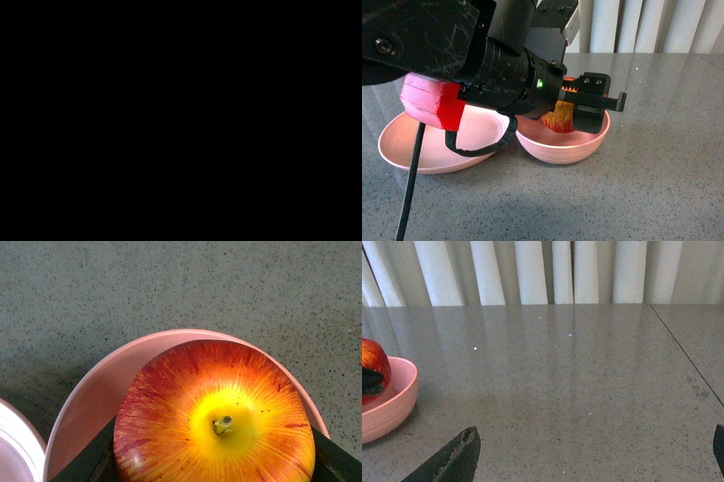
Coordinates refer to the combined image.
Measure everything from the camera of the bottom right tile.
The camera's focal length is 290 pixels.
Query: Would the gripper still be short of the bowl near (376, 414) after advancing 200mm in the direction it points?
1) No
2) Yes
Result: 1
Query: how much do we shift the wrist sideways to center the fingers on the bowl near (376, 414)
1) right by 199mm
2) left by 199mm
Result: 2
